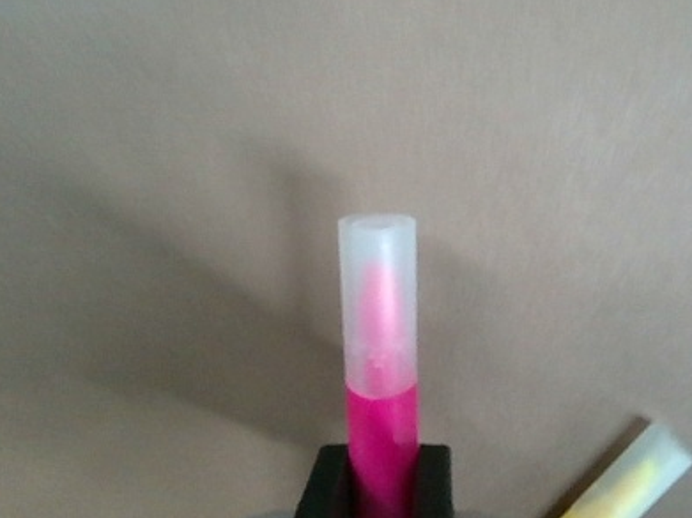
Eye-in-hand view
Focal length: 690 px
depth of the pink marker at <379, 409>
13.9 centimeters
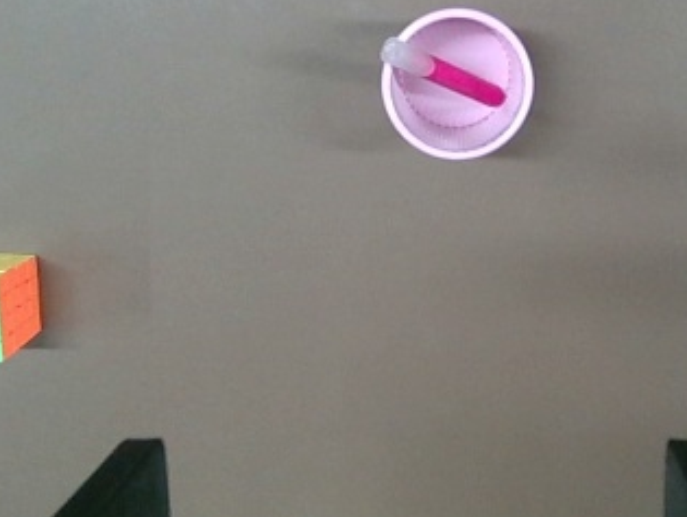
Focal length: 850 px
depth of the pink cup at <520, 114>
50.8 centimeters
